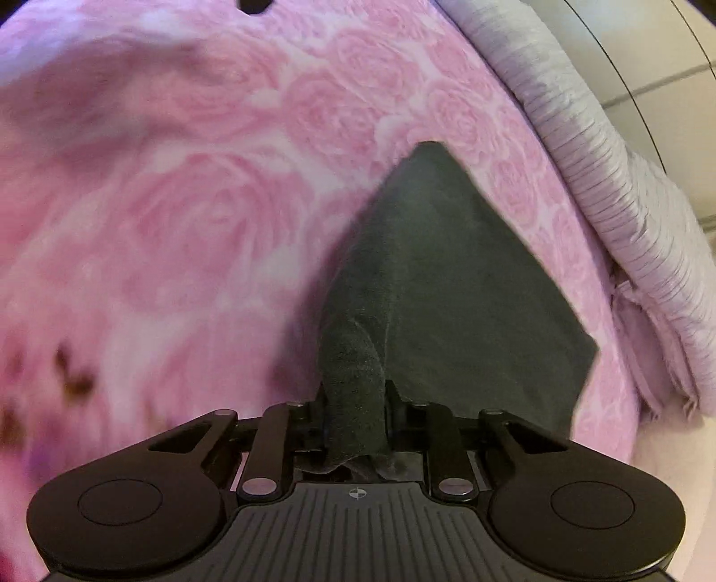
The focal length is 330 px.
What's the extra depth of point (610, 450) beyond point (138, 202)? Measure in cm. 35.8 cm
Of the two, point (637, 335) and point (266, 94), which is closest to the camera? point (266, 94)
Which one's nearer, point (305, 372) or point (383, 96)? point (305, 372)
For this image, determine the depth of point (169, 362). Measure in cm. 15.7 cm
Estimate the true distance between point (305, 372) and point (637, 335). Measure in cm. 78.1 cm
